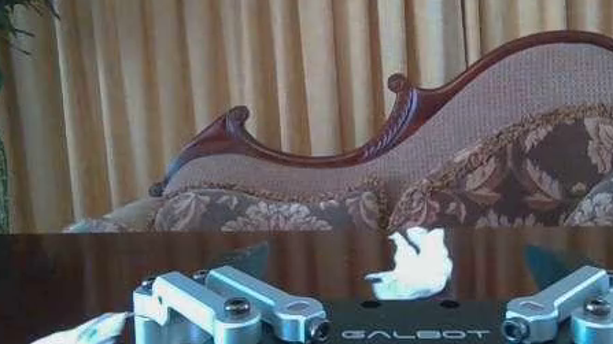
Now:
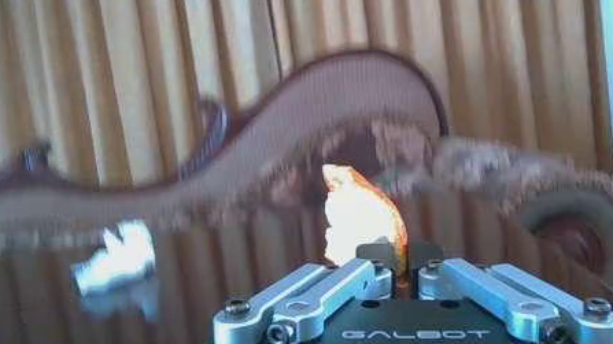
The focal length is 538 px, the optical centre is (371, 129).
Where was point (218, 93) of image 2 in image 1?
[403, 73]
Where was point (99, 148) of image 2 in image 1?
[284, 118]
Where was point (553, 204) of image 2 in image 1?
out of view
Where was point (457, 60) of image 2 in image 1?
out of view
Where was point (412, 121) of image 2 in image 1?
out of view
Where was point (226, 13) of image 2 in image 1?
out of view
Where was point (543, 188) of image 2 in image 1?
out of view
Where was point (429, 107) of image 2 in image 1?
out of view
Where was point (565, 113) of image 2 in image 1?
out of view
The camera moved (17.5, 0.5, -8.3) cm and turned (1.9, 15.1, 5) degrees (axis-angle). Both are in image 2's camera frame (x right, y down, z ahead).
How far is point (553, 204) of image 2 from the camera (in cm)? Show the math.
Match in image 1: out of view, so can't triangulate
Depth ≈ 105.4 cm
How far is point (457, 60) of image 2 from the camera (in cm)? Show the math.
Match in image 1: out of view, so can't triangulate
Depth ≈ 248.0 cm
